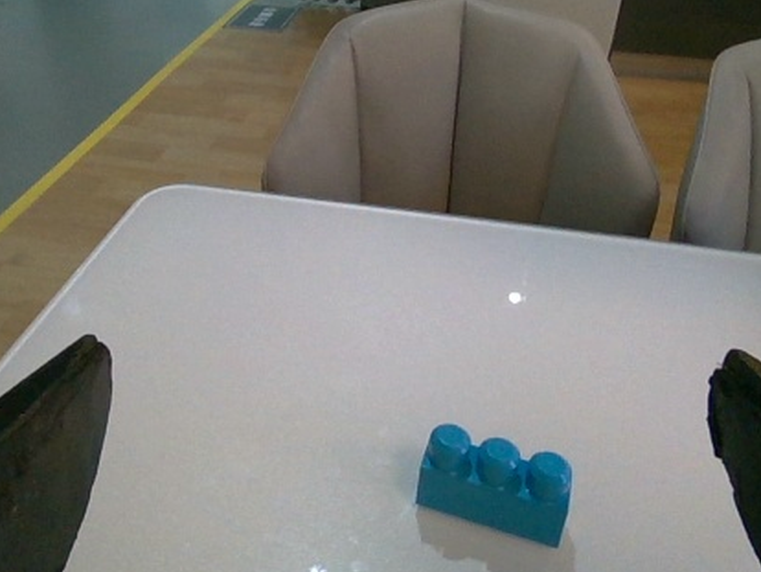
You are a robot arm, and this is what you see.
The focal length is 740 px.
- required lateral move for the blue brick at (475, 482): right
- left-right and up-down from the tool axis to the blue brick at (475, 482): 8 cm right, 31 cm down
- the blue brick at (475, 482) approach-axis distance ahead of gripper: 23 cm
